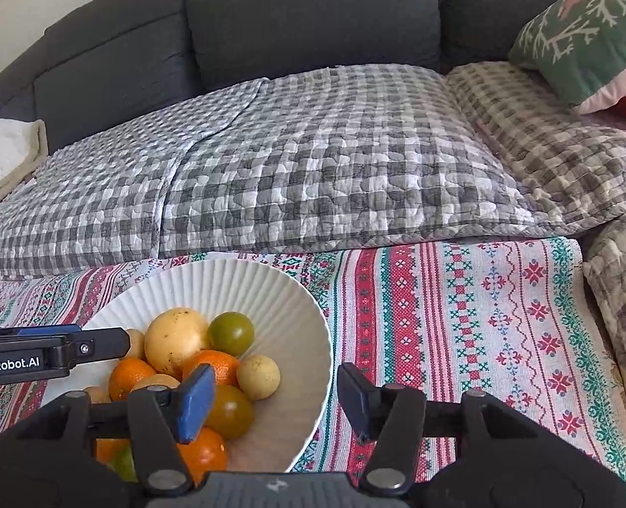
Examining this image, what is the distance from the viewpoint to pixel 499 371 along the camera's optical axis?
0.645 feet

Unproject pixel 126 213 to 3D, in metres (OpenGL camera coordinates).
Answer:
(-0.207, 0.049, -0.379)

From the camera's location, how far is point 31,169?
2.699 feet

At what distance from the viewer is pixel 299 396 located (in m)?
0.185

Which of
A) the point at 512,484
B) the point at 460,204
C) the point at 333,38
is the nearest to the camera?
the point at 512,484

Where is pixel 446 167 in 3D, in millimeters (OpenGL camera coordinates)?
(115, 76, -300)

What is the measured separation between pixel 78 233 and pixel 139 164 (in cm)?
11.8

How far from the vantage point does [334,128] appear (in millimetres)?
394

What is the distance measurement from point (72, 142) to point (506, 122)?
1.036m

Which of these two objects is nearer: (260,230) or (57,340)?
(57,340)

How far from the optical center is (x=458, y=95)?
56.2cm

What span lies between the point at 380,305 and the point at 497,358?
9.0cm

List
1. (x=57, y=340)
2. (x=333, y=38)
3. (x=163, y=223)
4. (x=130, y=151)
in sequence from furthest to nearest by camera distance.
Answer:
1. (x=333, y=38)
2. (x=130, y=151)
3. (x=163, y=223)
4. (x=57, y=340)

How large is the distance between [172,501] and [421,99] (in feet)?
1.723

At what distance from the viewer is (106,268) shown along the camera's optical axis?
0.370m

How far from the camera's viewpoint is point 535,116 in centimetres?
36.0

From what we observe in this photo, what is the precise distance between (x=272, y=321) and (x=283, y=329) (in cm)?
1.3

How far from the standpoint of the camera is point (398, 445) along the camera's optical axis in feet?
0.218

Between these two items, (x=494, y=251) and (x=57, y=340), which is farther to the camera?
(x=494, y=251)

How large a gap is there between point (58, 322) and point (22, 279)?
193 mm

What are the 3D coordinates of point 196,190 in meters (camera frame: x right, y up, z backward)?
(-0.121, 0.068, -0.371)

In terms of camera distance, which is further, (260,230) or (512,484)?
(260,230)

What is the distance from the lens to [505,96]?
445 mm
